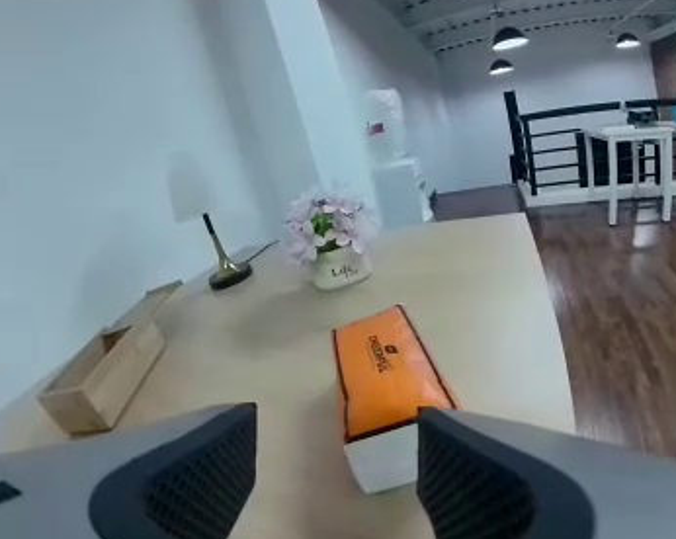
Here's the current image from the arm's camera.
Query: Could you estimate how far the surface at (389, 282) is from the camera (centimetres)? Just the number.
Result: 55.1
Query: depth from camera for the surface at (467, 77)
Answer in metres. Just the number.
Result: 4.241
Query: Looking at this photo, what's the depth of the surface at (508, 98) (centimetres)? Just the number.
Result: 317.8
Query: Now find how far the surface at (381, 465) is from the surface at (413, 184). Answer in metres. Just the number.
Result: 1.741
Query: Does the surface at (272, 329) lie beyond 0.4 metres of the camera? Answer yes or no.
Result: Yes.
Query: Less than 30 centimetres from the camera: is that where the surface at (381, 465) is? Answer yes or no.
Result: Yes.
